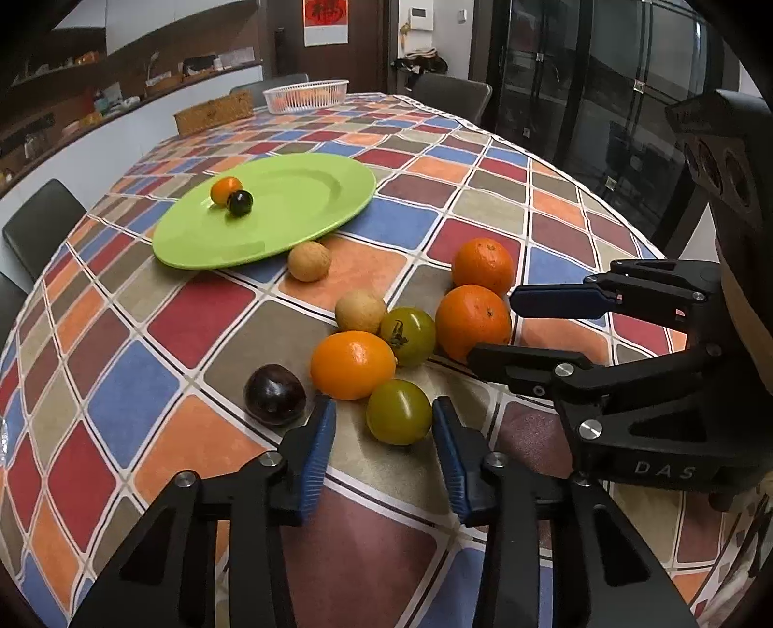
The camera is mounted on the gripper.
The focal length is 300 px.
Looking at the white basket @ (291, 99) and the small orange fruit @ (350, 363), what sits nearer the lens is the small orange fruit.
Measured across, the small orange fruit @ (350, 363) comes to 0.037 metres.
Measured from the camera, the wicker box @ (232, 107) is 0.638 metres away.
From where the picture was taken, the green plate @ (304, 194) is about 0.264 metres away.
